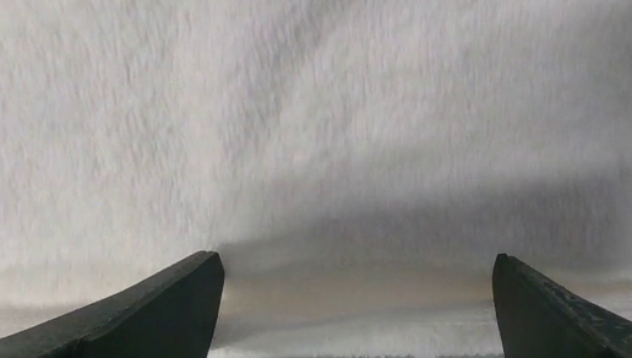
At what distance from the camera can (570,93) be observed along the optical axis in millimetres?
127

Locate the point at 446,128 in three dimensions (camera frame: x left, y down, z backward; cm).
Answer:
(-3.4, -1.3, -13.6)

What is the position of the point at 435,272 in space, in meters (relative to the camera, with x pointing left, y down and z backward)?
(-0.038, 0.030, -0.162)

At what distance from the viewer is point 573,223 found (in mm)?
148

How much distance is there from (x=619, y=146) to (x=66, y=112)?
15.1 centimetres

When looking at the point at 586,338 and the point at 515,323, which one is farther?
the point at 515,323

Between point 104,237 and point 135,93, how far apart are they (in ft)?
0.161

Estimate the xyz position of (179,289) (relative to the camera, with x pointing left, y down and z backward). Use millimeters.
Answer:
(30, 25, -122)

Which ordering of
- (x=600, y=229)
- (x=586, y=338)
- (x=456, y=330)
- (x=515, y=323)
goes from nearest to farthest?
(x=586, y=338), (x=515, y=323), (x=600, y=229), (x=456, y=330)

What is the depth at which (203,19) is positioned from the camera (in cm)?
13.7

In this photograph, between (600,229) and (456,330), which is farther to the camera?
(456,330)

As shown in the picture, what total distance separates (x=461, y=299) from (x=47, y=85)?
13.6cm

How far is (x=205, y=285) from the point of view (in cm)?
14.0

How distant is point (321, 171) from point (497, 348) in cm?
8.8

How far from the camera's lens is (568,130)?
0.430 ft

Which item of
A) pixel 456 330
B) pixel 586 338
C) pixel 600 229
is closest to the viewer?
pixel 586 338

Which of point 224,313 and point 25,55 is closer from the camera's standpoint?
point 25,55

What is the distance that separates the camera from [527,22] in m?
0.122

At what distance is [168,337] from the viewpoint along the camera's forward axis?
0.116 meters

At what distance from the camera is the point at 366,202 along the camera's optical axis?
15.2cm

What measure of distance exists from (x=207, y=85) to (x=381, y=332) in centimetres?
9.6

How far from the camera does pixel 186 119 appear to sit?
0.493ft
